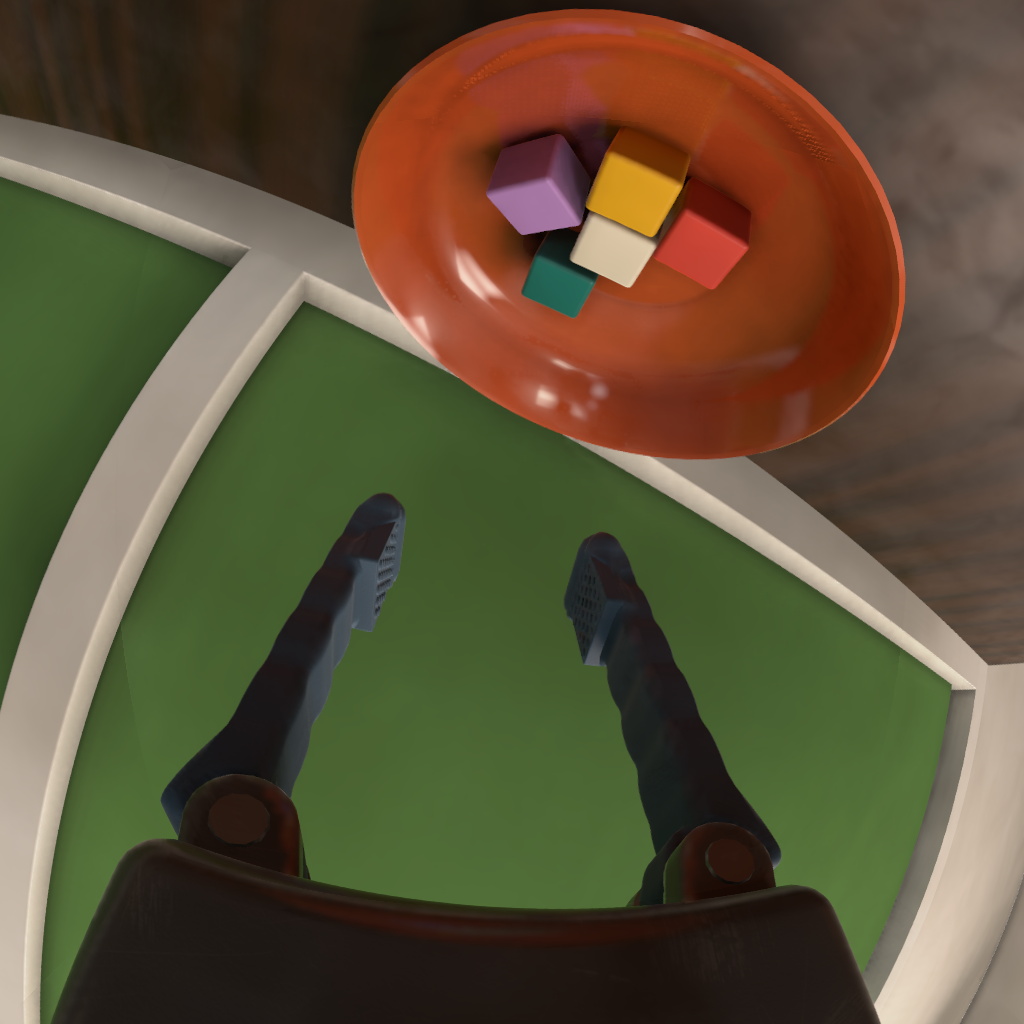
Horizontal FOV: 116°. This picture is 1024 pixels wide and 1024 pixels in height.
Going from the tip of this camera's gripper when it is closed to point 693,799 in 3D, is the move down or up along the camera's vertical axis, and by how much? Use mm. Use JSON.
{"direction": "down", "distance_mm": 38}

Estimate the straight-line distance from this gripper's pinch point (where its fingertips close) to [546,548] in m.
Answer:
0.193

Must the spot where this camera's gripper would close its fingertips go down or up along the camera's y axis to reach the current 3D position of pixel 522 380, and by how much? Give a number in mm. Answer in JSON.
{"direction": "up", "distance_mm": 76}

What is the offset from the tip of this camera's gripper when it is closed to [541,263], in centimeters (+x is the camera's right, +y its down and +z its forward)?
(1.9, -10.4, -1.1)

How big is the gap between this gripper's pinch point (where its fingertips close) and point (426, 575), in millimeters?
165

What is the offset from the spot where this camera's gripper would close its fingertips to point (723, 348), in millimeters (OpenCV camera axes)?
(95, -83, 12)

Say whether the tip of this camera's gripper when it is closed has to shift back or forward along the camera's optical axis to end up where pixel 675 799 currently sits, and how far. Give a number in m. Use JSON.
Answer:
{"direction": "back", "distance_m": 0.090}

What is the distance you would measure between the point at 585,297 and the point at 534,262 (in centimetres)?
2.3

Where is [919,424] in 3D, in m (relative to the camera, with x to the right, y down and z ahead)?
(0.195, -0.042, 0.184)

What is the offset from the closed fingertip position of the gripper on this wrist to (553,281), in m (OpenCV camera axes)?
(0.024, -0.100, -0.005)

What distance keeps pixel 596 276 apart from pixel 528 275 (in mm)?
25

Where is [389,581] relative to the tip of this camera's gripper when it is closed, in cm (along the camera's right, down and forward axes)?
(-3.2, 0.7, -1.3)

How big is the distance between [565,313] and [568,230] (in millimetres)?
33

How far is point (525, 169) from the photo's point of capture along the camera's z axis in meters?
0.131

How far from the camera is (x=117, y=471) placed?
24.0cm

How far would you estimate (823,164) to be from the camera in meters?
0.093

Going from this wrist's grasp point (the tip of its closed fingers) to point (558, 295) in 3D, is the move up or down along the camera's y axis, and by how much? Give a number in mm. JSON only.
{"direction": "up", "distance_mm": 97}

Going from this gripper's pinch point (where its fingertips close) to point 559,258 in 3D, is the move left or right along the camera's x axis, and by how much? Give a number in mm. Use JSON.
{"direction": "right", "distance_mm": 25}

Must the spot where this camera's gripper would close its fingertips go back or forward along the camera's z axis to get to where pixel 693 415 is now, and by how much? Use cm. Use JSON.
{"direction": "forward", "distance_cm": 3.0}

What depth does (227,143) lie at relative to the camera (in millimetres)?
174
